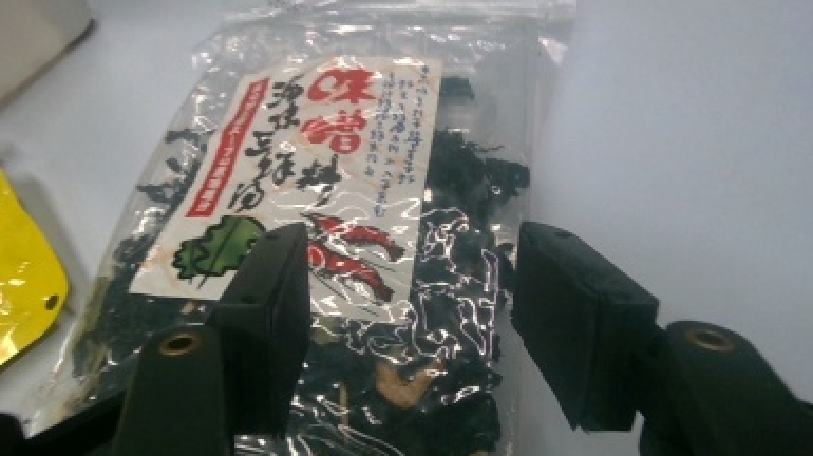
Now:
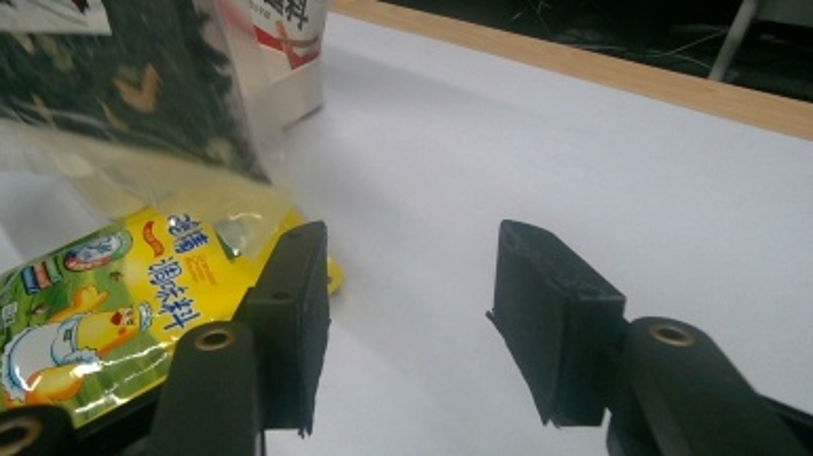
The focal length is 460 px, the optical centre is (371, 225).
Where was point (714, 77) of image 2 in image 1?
out of view
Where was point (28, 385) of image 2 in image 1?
out of view
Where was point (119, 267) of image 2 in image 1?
out of view
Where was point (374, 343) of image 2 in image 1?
hidden
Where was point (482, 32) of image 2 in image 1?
out of view
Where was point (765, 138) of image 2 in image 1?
out of view
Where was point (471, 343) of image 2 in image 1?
hidden
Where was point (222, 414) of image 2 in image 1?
on the gripper
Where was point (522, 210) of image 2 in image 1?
hidden
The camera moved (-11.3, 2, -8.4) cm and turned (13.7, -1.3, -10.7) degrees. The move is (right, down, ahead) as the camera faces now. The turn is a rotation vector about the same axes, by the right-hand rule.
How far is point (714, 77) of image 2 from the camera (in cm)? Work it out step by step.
Match in image 1: out of view, so can't triangulate
Depth ≈ 139.4 cm
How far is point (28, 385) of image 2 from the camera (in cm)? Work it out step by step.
Match in image 1: out of view, so can't triangulate
Depth ≈ 23.0 cm
